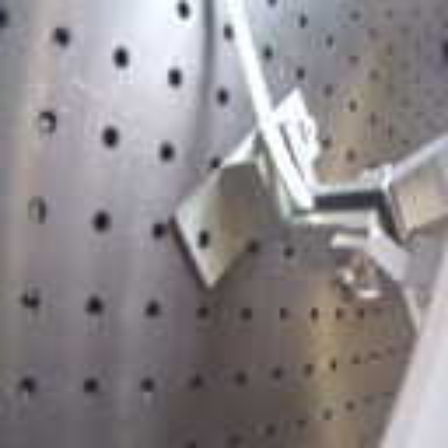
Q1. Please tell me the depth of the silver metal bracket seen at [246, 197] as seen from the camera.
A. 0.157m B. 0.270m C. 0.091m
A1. A

